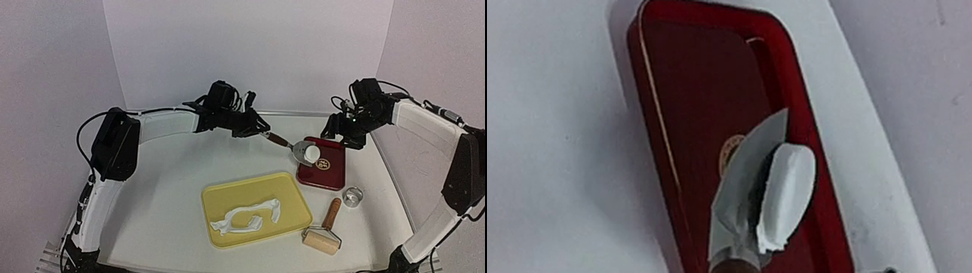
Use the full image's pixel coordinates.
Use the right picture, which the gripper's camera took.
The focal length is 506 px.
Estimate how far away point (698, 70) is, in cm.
34.1
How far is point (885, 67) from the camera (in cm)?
57.1
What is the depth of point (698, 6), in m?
0.339
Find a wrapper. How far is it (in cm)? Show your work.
Pixel: (787, 197)
Endpoints: (775, 251), (799, 145)
Size in pixels = √((799 − 775)² + (251 − 145)²) = 109 px
True size ≈ 5.5 cm
Depth = focal length × true size ÷ size in pixels = 506 × 5.5 ÷ 109 = 25.5 cm
